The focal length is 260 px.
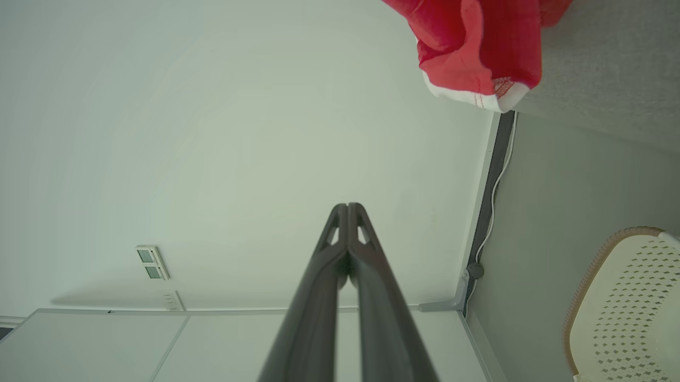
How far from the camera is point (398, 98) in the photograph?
0.74 metres

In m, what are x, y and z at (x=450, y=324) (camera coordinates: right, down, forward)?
(0.416, 0.494, 0.966)

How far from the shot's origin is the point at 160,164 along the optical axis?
2.503 ft

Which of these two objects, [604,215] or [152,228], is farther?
[152,228]

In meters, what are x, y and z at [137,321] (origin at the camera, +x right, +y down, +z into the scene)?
(-0.734, 0.476, 0.933)

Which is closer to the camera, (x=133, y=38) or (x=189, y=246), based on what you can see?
(x=133, y=38)

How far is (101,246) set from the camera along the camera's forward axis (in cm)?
86.4

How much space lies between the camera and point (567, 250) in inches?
20.79

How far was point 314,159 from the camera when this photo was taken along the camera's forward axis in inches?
31.41

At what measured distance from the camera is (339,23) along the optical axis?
636 millimetres

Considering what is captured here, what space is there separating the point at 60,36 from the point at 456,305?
145.7 centimetres

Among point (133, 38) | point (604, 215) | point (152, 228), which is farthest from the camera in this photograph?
point (152, 228)

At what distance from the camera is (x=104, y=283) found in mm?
930

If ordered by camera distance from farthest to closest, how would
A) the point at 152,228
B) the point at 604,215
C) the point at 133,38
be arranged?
the point at 152,228 → the point at 133,38 → the point at 604,215

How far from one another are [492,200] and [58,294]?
61.17 inches

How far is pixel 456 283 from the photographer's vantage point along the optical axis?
101.5 centimetres

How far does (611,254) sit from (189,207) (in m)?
1.00

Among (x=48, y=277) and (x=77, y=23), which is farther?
(x=48, y=277)

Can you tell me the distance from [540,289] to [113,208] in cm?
122.0

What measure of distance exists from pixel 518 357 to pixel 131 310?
1317 mm

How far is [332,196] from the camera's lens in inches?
33.45

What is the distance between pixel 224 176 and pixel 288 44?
1.377ft

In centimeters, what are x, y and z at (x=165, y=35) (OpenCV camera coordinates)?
(-41.6, -37.7, 61.1)
